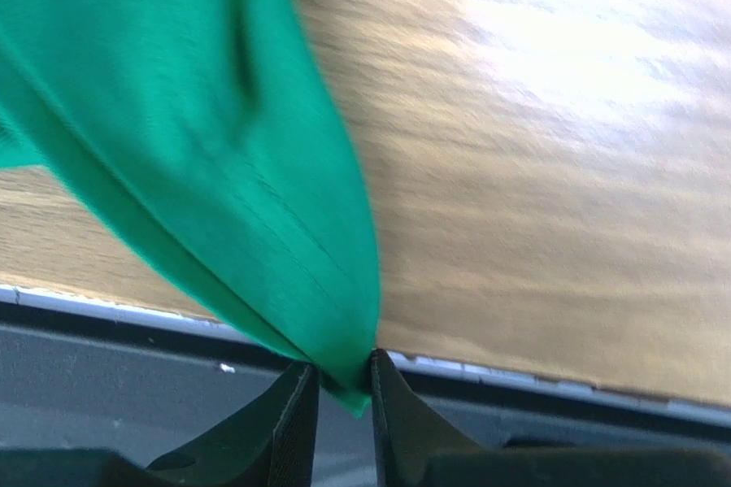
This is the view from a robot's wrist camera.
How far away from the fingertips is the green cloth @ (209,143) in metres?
0.069m.
